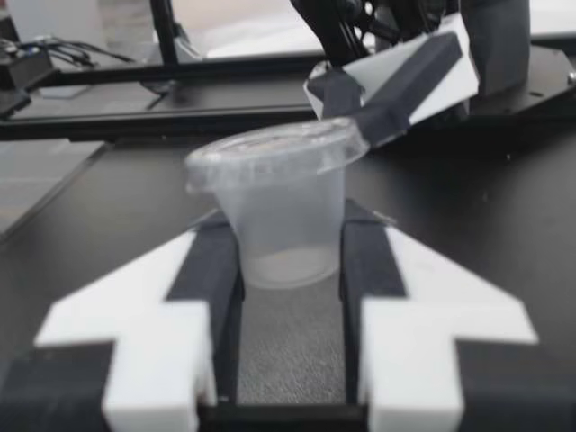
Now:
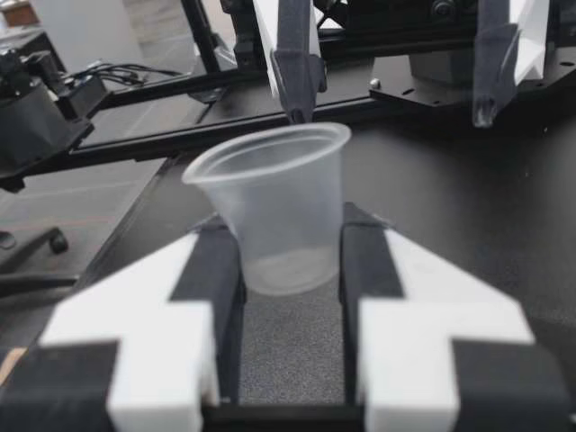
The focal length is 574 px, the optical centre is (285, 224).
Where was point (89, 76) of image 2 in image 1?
[35, 49]
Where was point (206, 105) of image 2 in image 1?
[158, 96]
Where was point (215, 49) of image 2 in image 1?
[175, 39]
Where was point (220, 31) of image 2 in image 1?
[182, 21]
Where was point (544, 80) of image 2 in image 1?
[513, 107]
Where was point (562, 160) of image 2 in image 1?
[523, 189]
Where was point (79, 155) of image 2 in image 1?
[9, 127]
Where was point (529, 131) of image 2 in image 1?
[490, 158]
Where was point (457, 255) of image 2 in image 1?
hidden
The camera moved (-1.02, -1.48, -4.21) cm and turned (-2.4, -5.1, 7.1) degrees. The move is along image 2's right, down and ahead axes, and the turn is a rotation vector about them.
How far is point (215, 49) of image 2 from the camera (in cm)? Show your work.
In image 1: (175, 39)
Lens distortion: small
With the camera's turn undone = (175, 39) rotated by (2.4, 5.1, -7.1) degrees = (203, 27)
Shift in y = 27 - 49 = -22 px
Pixels from centre = 27 - 224 = -197 px
Depth = (focal length * move down - pixels from centre * move ahead) / shift = (574 * (-1.48) - (-197) * (-4.21)) / (-22) = (-849.52 - 829.37) / (-22) = -1678.89 / (-22) = 76.3 cm
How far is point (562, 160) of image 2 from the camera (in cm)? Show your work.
In image 1: (523, 189)
Lens distortion: small
With the camera's turn undone = (523, 189) rotated by (2.4, 5.1, -7.1) degrees = (578, 129)
Shift in y = 129 - 160 = -31 px
Pixels from centre = 129 - 224 = -95 px
Depth = (focal length * move down - pixels from centre * move ahead) / shift = (574 * (-1.48) - (-95) * (-4.21)) / (-31) = (-849.52 - 399.95) / (-31) = -1249.47 / (-31) = 40.3 cm
